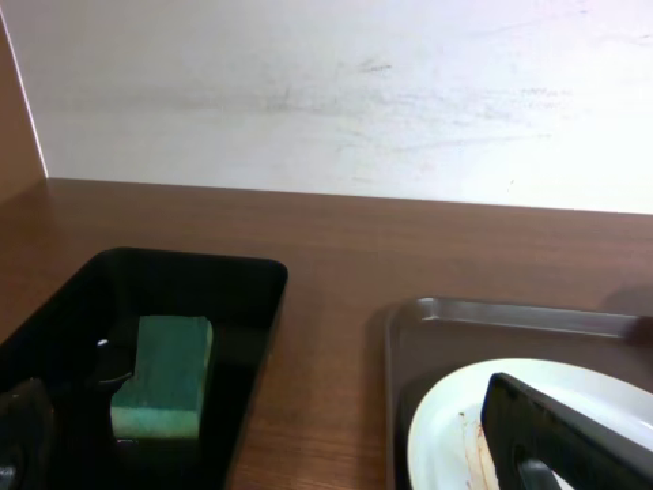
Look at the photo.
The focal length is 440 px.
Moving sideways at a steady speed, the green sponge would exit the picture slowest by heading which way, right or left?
Right
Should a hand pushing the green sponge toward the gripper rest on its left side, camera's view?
Yes
